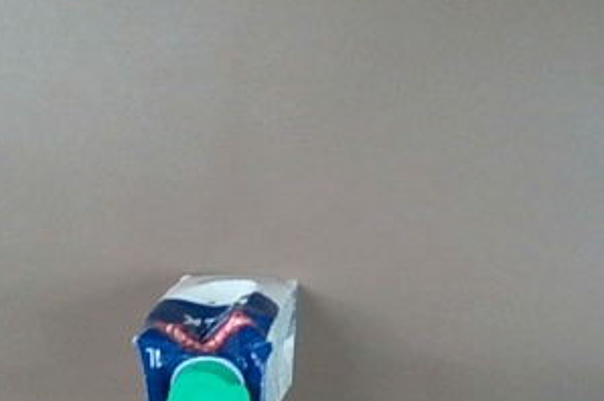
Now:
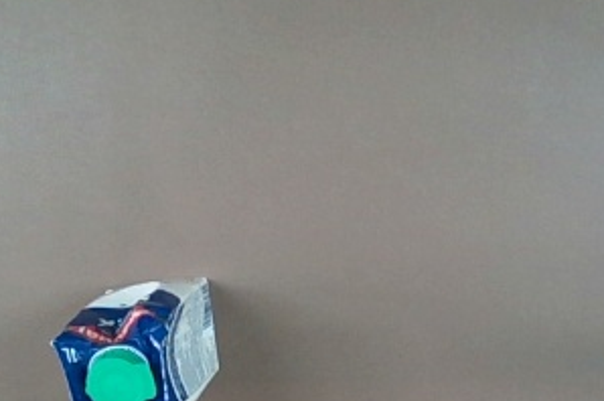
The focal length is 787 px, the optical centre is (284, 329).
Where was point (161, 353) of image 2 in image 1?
[262, 375]
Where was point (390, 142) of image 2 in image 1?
[532, 165]
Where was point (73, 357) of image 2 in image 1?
[157, 361]
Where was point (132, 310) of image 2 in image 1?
[228, 314]
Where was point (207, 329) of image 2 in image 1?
[289, 338]
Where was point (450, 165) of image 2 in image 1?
[595, 202]
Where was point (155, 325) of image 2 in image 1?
[259, 339]
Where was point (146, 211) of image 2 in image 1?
[244, 195]
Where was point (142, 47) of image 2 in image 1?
[274, 10]
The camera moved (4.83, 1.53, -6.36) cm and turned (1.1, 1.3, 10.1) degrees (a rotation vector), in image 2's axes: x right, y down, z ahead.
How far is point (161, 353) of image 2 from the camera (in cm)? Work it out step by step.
In image 1: (262, 375)
Lens distortion: small
Corrected for the turn = (262, 375) rotated by (-1.1, -1.3, -10.1) degrees = (254, 395)
Shift in x = 254 - 161 = 93 px
Pixels from centre = 254 - 284 = -30 px
Depth = (focal length · move right - pixels from centre · move ahead) / shift = (787 · 4.83 - (-30) · (-6.36)) / 93 = (3801.21 - 190.8) / 93 = 3610.41 / 93 = 38.8 cm
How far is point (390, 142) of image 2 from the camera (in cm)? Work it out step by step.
In image 1: (532, 165)
Lens distortion: small
Corrected for the turn = (532, 165) rotated by (-1.1, -1.3, -10.1) degrees = (481, 143)
Shift in x = 481 - 390 = 91 px
Pixels from centre = 481 - 284 = 197 px
Depth = (focal length · move right - pixels from centre · move ahead) / shift = (787 · 4.83 - 197 · (-6.36)) / 91 = (3801.21 - (-1252.92)) / 91 = 5054.13 / 91 = 55.5 cm
